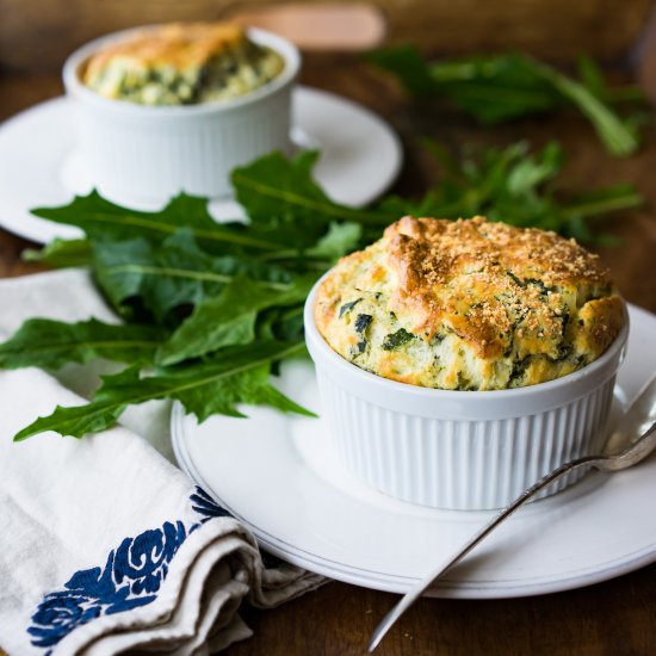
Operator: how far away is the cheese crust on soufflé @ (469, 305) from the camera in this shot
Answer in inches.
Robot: roughly 17.2 inches
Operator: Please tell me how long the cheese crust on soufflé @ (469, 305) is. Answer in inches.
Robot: roughly 3.5 inches
